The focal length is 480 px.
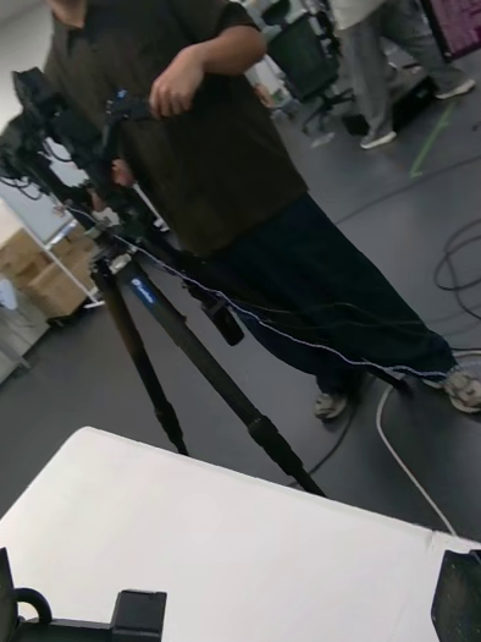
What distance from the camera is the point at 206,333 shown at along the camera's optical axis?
9.162 feet

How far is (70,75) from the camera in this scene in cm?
110.7

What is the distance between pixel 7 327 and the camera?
14.977 ft

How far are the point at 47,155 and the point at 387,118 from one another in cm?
271.4

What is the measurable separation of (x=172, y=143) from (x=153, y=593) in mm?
1029

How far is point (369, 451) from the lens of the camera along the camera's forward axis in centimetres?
141.8

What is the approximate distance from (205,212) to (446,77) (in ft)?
8.506

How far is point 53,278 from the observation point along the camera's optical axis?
4561mm

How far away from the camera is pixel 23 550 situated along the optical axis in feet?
2.850

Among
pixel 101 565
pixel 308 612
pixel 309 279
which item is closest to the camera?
pixel 308 612

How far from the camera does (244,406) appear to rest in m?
0.970

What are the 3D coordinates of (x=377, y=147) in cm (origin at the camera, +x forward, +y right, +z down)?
(309.8, 87.6, -110.8)

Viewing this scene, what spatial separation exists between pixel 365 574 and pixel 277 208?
890 mm

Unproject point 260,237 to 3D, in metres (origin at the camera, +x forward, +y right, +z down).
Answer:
(1.208, 0.050, -0.207)

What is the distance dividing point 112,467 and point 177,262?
1.335 feet

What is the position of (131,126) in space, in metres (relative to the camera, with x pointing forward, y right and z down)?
(1.097, -0.250, -0.444)

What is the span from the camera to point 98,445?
39.64 inches

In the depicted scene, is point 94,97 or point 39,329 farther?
point 39,329

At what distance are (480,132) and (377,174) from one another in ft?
1.827

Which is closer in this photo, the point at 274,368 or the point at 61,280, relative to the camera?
the point at 274,368

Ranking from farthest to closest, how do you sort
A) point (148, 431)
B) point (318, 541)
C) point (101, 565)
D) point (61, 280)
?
1. point (61, 280)
2. point (148, 431)
3. point (101, 565)
4. point (318, 541)

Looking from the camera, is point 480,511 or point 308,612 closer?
point 308,612

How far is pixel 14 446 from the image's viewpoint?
3245 millimetres
